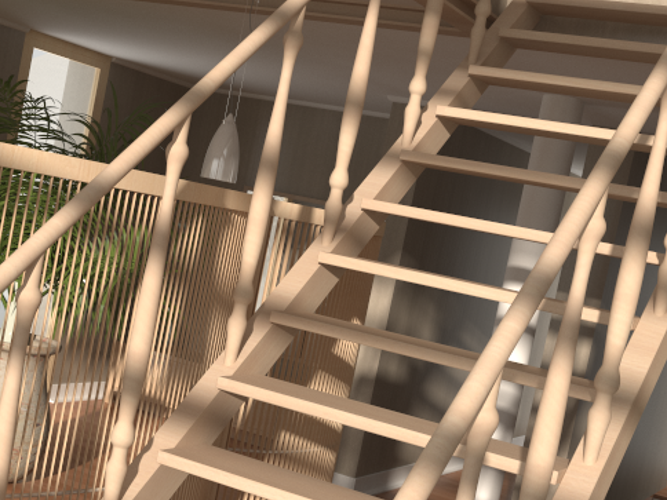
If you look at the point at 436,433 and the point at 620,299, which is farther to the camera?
the point at 620,299

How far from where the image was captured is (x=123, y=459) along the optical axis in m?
2.70

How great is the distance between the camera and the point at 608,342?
268 centimetres

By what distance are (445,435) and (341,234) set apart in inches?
68.8

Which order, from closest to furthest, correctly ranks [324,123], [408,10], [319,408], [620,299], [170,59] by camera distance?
1. [620,299]
2. [319,408]
3. [408,10]
4. [170,59]
5. [324,123]

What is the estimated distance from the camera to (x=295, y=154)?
882cm

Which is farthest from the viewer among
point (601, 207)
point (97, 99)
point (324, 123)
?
point (324, 123)

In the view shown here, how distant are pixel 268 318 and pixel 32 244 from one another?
1.02 meters

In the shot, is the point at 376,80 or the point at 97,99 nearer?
the point at 376,80

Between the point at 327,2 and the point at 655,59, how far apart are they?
1.39m

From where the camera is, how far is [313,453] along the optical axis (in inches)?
158

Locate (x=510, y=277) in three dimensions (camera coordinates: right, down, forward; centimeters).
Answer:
(85, 14, 597)

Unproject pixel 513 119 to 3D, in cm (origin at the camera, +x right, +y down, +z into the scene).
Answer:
(55, -40, 381)

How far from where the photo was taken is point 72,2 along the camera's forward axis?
5.88 metres

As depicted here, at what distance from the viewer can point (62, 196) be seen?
5.74 metres

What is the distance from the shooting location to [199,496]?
3465mm

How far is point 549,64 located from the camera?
5.04 meters

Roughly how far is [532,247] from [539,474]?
3.70 metres

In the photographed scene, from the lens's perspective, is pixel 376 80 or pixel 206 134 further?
pixel 206 134

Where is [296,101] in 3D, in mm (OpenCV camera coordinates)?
(-266, -1064, 8807)

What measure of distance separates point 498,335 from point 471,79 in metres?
2.33

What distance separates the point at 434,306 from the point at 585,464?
527 centimetres

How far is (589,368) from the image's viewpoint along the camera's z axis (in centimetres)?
684
